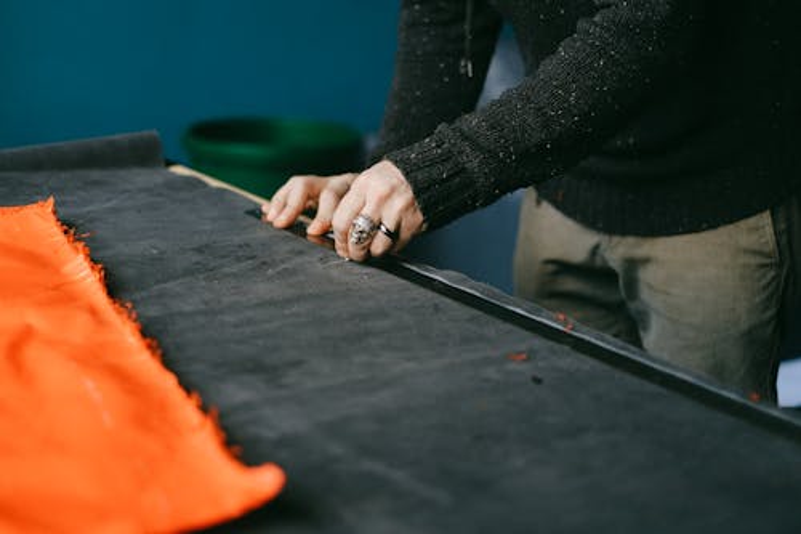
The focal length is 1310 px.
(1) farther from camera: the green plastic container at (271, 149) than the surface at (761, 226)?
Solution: yes
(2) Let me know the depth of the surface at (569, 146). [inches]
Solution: Approximately 56.4in.
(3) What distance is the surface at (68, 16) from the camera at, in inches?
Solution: Its depth is about 116.5in.
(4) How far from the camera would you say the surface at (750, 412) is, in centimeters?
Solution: 119.2cm from the camera.
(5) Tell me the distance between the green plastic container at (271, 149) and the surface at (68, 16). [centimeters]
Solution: I get 61.1cm.
